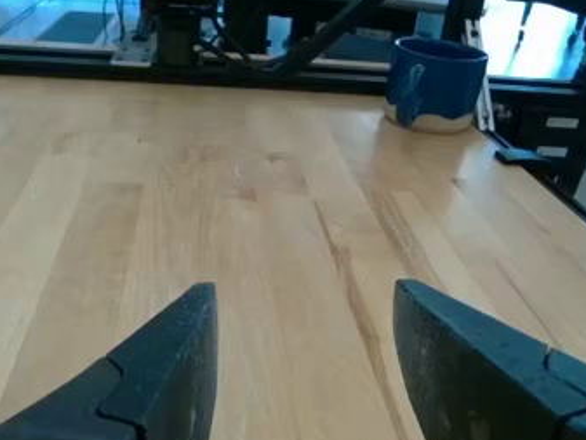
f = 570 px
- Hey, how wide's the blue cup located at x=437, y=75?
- Approximately 9.5 centimeters.
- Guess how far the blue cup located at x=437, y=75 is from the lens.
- Approximately 59.8 centimeters.
